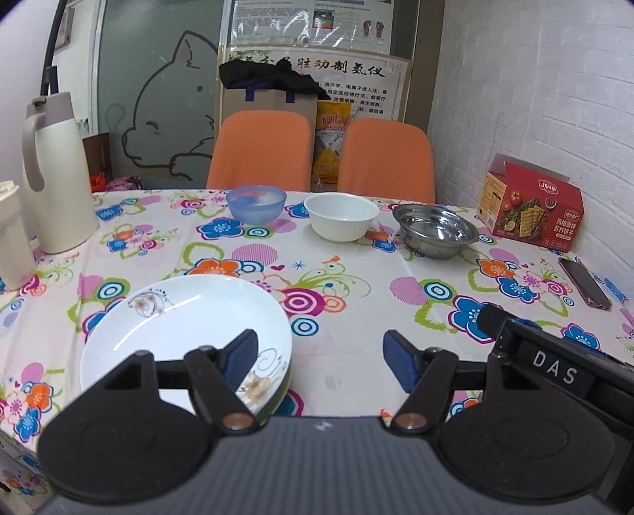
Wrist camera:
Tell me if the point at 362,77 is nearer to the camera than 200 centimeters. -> yes
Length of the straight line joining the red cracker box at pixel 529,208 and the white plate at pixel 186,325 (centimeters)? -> roughly 60.4 centimeters
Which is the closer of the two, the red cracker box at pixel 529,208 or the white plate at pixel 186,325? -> the white plate
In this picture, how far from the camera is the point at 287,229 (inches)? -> roughly 17.8 inches
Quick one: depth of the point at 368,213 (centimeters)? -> roughly 44.9 centimeters
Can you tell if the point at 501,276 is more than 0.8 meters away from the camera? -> no
